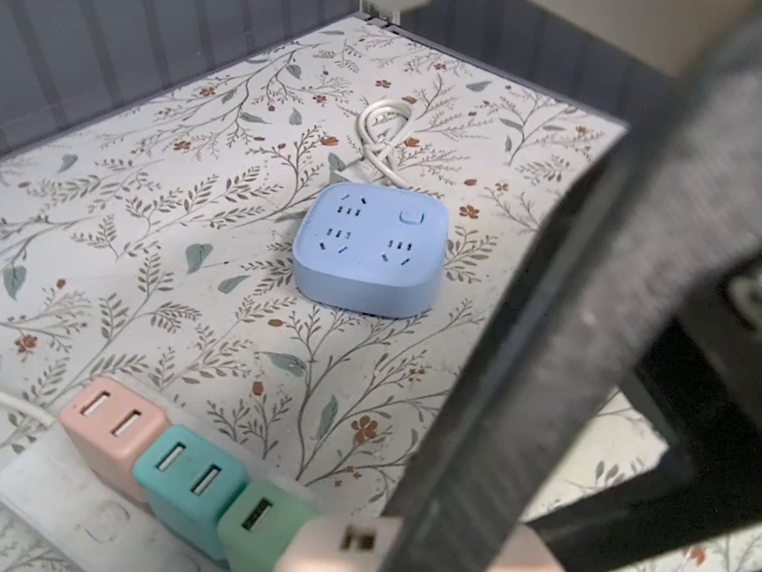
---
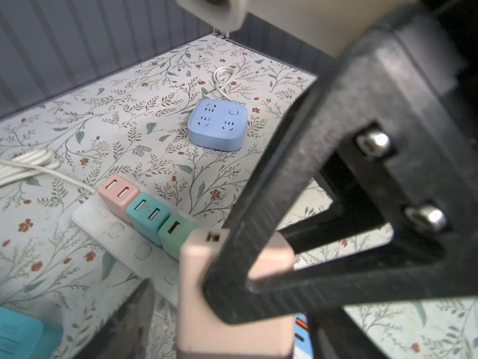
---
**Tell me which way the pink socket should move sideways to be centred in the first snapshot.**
Right.

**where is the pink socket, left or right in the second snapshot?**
Left.

